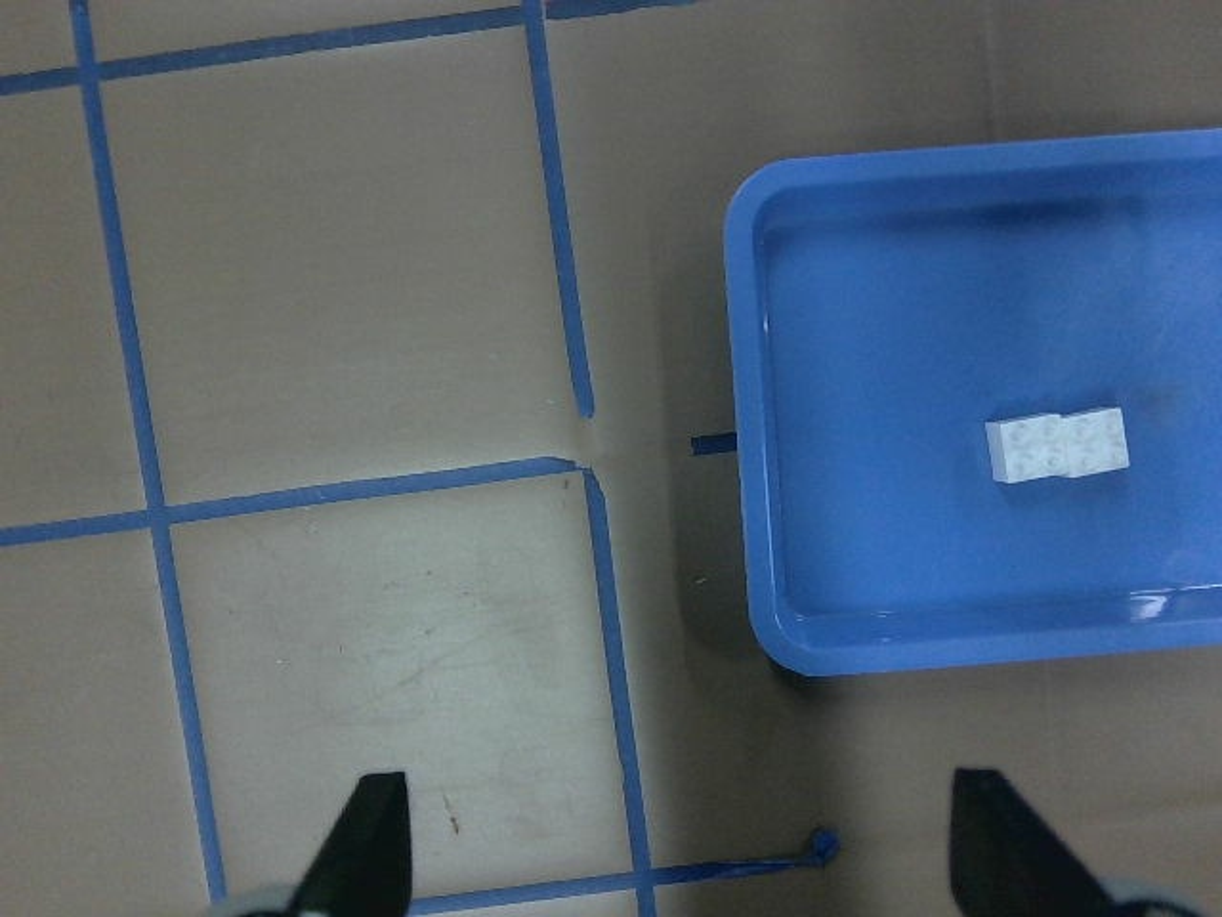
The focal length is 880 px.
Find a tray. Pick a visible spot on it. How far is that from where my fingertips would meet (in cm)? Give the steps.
Where the fingertips would meet: pixel (684, 779), depth ≈ 16.0 cm
Tray: pixel (927, 295), depth ≈ 47.9 cm
Ahead = object depth - fingertip depth = 47.9 - 16.0 = 31.9 cm
Right of the fingertips ≈ 15.5 cm
Down from the fingertips ≈ -14.6 cm
Straight-line distance = sqrt(ahead^2 + right^2 + down^2) = sqrt(31.9^2 + 15.5^2 + (-14.6)^2) = 38.4 cm
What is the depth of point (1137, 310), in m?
0.480
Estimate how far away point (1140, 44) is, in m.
0.472
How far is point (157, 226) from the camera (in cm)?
47.8
